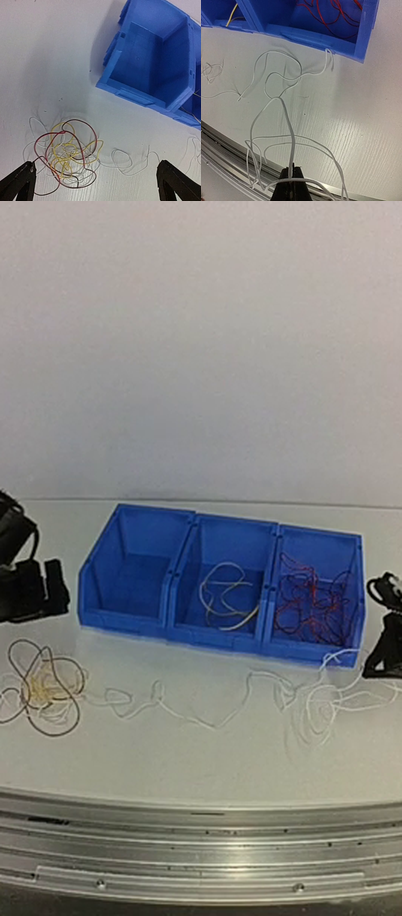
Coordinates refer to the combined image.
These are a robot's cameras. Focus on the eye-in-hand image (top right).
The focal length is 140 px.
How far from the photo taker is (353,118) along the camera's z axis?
0.678 feet

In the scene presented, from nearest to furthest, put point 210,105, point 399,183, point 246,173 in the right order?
point 399,183 → point 246,173 → point 210,105

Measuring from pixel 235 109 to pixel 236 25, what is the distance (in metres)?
0.182

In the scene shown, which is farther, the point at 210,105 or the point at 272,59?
the point at 210,105

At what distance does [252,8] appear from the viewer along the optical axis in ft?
0.488

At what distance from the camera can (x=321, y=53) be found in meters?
0.215

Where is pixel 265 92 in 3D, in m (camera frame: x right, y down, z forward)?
(-0.068, -0.015, 0.263)

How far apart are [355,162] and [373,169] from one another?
1.38 inches

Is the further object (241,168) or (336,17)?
(241,168)

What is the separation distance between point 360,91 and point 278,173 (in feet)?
0.743

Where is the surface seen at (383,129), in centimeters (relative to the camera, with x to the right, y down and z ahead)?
(12.3, 4.2, 19.0)

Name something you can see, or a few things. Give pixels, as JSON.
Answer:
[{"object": "white cable", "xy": [286, 117]}]

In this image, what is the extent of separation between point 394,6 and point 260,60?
25.4 centimetres

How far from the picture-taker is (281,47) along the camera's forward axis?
0.785ft

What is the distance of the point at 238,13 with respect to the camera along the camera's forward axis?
0.877 feet

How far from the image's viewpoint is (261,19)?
0.558 ft

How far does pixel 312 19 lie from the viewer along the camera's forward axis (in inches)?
8.28

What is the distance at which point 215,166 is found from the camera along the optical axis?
34.9 cm
